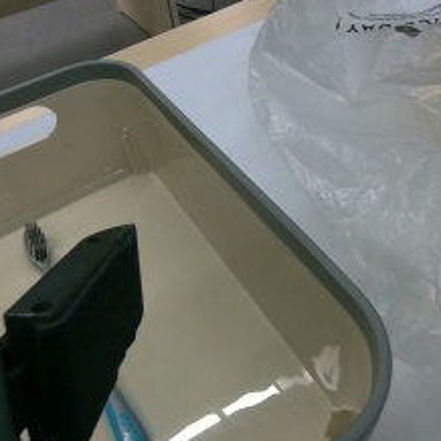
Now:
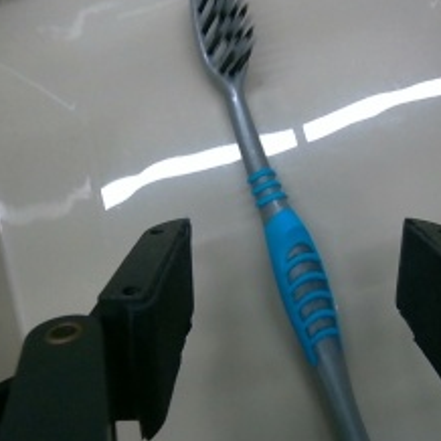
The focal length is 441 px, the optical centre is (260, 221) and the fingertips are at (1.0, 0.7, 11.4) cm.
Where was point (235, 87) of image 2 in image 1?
[42, 260]
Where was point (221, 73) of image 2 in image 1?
[37, 260]
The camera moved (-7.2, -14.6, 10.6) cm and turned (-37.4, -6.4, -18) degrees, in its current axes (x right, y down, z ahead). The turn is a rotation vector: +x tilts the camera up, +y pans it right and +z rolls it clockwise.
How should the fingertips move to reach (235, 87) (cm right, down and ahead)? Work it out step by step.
In image 1: (42, 260)
Lens distortion: small
Corrected for the turn = (42, 260) rotated by (37.4, 6.4, 18) degrees = (109, -129)
Disparity in y = -129 − 87 = -216 px
Pixels from centre = -129 − 221 = -350 px
Depth = (focal length × move down − pixels from centre × move ahead) ÷ disparity = (441 × (-14.6) − (-350) × 10.6) ÷ (-216) = (-6438.6 − (-3710)) ÷ (-216) = -2728.6 ÷ (-216) = 12.6 cm
Right of the camera = (x − centre x) × depth ÷ focal length = (235 − 260) × 12.6 ÷ 441 = -0.7 cm
Down from the camera = (y − centre y) × depth ÷ focal length = (87 − 221) × 12.6 ÷ 441 = -3.8 cm
From the fingertips = (right, down, depth) − fingertips = (-0.7, -3.8, 12.6) − (1.0, 0.7, 11.4) = (-1.7, -4.5, 1.2) cm
Would closing now pinch that exact spot? no
